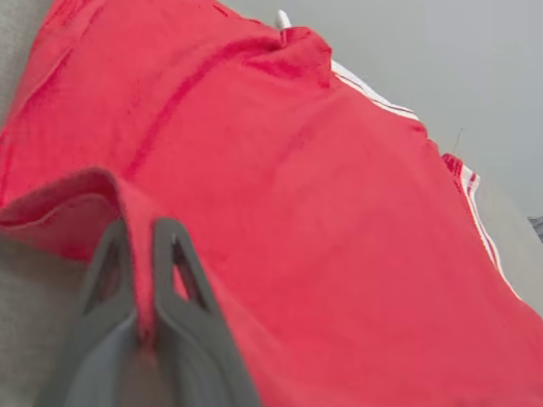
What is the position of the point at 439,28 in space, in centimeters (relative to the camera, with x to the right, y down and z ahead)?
(24.1, -25.8, 81.4)

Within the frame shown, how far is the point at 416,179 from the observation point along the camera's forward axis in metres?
0.402

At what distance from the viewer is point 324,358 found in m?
0.232

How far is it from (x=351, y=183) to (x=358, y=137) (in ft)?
0.179

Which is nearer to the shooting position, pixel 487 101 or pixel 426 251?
pixel 426 251

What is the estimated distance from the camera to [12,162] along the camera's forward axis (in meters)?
0.158

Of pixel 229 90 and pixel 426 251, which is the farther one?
pixel 426 251

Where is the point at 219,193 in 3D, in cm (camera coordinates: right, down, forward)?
(-2.4, -0.4, 23.1)

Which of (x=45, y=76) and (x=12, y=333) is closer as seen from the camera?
(x=12, y=333)

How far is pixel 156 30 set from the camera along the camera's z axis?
262 mm

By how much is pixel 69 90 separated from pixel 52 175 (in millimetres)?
47

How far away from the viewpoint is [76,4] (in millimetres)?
222

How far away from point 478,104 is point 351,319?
0.797 meters

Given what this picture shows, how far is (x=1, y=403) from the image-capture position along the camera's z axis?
0.422ft

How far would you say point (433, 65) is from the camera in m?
0.873

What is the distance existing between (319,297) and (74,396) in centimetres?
19.4

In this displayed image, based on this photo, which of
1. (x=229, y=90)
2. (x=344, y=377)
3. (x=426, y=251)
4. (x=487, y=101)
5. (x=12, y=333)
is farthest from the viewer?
(x=487, y=101)

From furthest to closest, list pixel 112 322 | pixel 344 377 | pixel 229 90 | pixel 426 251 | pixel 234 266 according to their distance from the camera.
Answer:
pixel 426 251 → pixel 229 90 → pixel 344 377 → pixel 234 266 → pixel 112 322

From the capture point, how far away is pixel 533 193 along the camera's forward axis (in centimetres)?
121.1

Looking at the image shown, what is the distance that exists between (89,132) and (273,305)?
106 mm

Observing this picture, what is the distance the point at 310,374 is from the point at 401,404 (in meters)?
0.059

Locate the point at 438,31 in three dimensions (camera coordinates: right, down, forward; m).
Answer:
(0.242, -0.255, 0.820)

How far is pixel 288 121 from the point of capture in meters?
0.309
